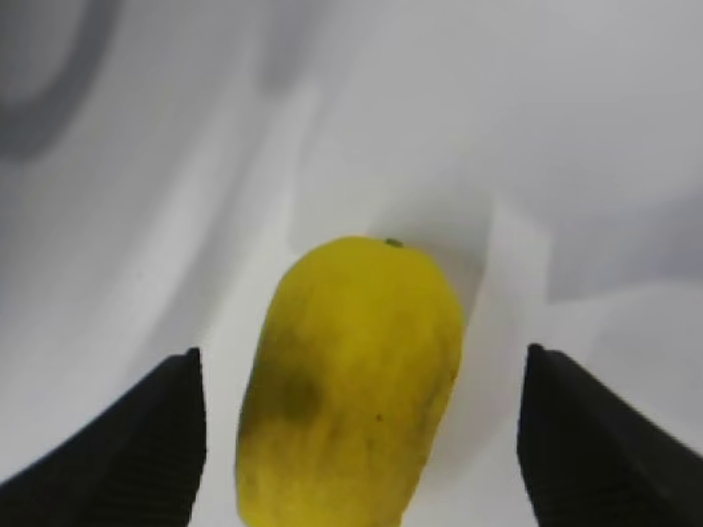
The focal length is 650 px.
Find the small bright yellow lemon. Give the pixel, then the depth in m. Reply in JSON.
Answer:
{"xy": [349, 397], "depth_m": 0.112}

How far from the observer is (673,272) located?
0.485 ft

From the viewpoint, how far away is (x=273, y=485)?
0.116 metres

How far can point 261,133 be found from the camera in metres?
0.169

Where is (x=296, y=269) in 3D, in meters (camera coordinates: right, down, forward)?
(-0.011, 0.001, 0.128)

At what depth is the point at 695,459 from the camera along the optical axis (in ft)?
0.268

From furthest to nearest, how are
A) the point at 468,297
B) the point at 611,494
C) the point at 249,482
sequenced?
the point at 468,297
the point at 249,482
the point at 611,494

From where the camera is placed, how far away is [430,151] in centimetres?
15.6

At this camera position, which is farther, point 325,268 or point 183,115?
point 183,115

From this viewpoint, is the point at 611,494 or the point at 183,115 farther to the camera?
the point at 183,115

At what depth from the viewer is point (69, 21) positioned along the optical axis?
0.181 meters

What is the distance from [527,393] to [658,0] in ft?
0.299

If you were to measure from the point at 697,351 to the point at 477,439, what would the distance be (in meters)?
0.055

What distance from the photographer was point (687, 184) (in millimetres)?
144

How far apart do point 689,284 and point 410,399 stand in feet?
0.249

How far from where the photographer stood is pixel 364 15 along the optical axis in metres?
0.157

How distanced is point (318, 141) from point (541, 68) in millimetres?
55

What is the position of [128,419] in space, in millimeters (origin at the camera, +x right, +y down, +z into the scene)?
(-31, 22, 93)
